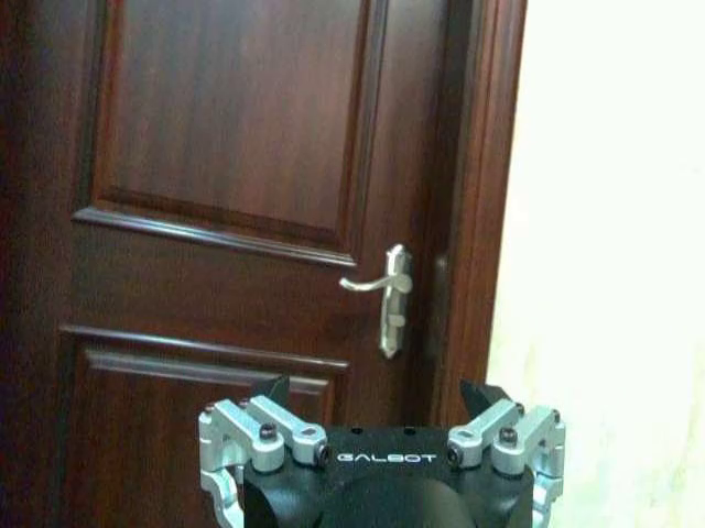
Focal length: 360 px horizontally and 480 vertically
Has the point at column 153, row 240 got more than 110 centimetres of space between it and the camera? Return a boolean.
False
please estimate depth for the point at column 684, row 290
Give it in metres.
0.618 metres.
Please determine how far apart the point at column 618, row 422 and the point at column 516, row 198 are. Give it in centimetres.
34.2 centimetres.
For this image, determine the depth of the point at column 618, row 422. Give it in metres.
0.606 metres.
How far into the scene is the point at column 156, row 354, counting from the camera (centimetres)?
56.2 centimetres.
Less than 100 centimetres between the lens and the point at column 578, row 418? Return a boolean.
True
